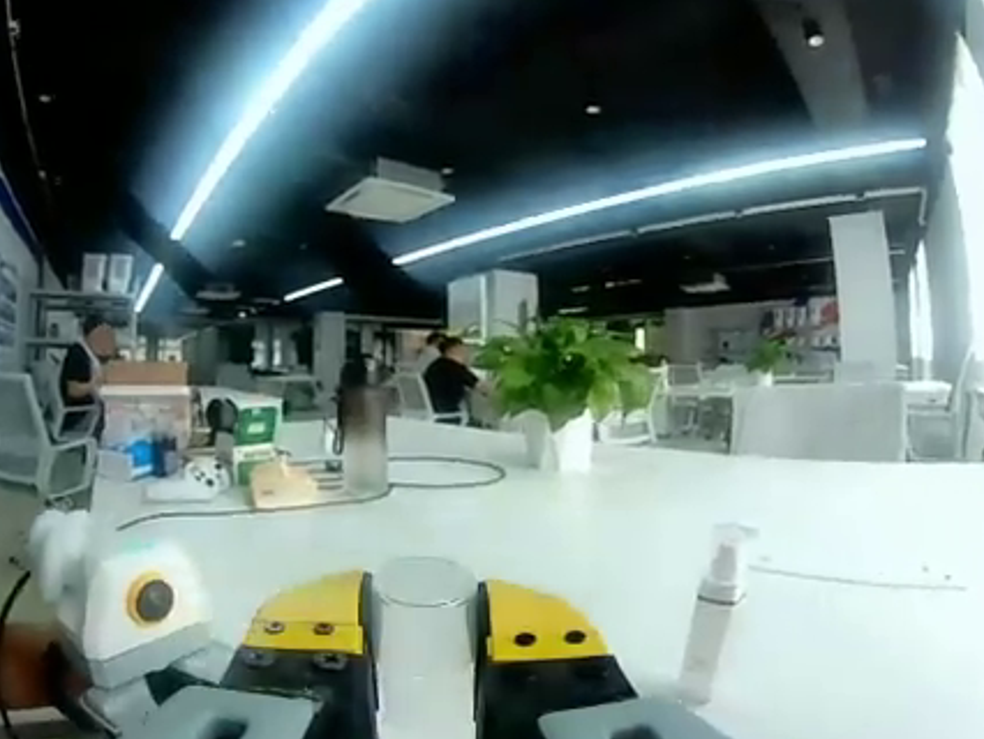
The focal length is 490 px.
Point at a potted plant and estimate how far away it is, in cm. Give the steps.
Position in the image: (564, 370)
Edges: (517, 417), (634, 347)
Apparent size = sqrt((634 - 517)^2 + (417 - 347)^2) = 136 px
Physical size: about 27.5 cm
Distance from the camera = focal length * physical size / apparent size = 490 * 27.5 / 136 = 99.1 cm
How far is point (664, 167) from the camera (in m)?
3.510
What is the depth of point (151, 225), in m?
4.613
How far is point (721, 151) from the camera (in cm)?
313.1
